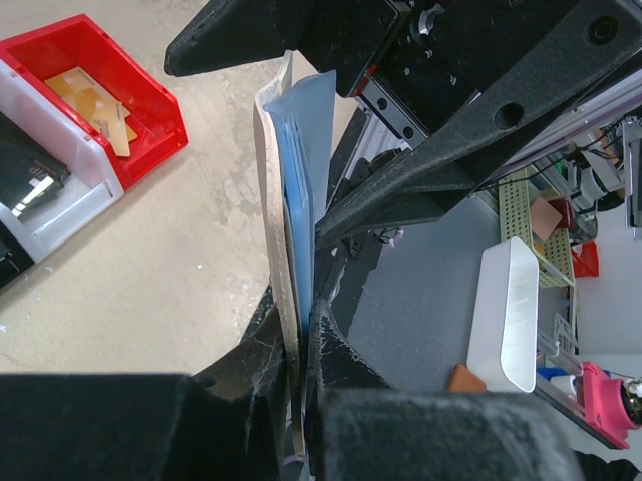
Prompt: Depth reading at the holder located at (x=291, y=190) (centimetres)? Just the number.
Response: 10.5

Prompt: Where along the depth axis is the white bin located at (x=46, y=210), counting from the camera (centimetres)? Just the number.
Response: 42.6

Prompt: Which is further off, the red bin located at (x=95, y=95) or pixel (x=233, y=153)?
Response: pixel (x=233, y=153)

